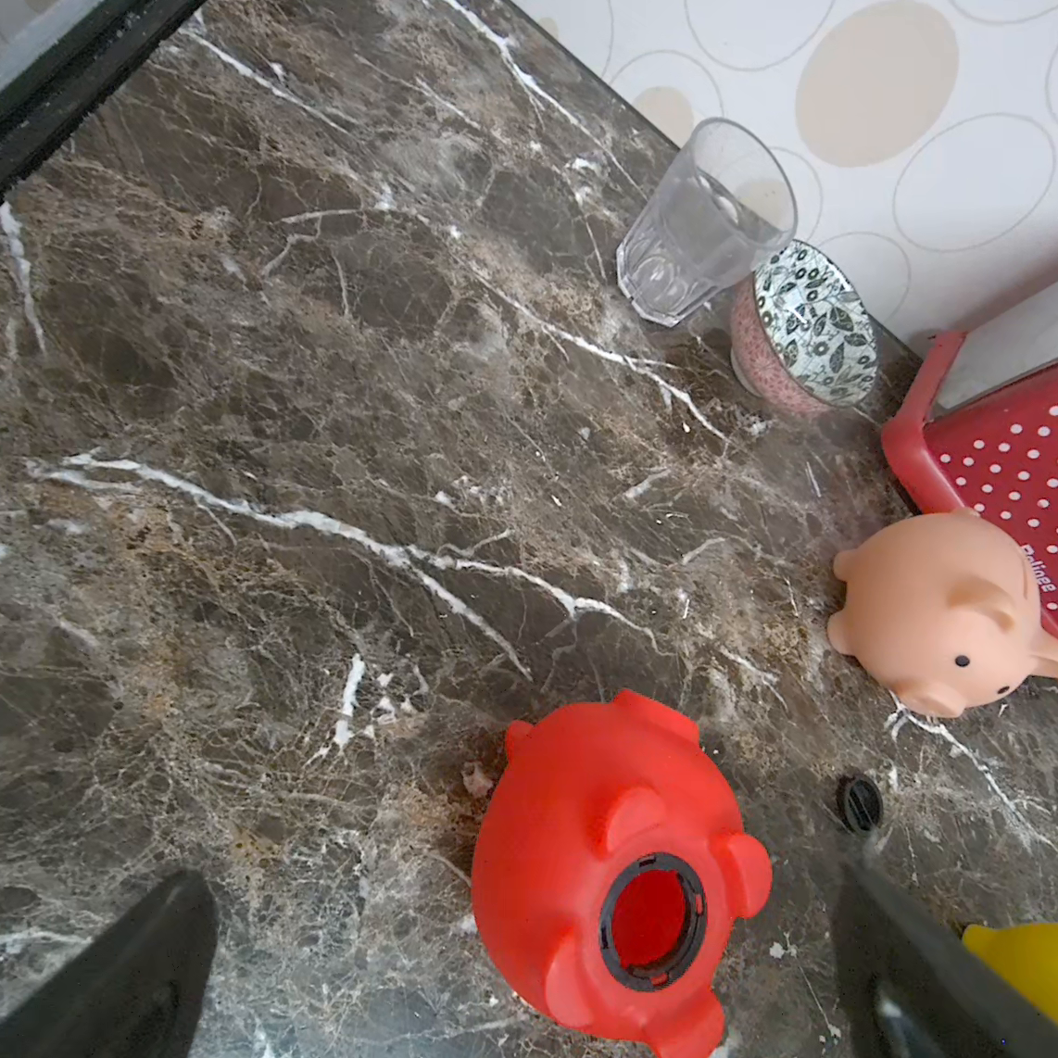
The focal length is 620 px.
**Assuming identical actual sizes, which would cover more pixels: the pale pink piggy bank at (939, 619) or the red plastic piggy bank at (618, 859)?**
The red plastic piggy bank

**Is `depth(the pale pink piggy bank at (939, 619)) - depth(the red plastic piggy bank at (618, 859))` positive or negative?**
Positive

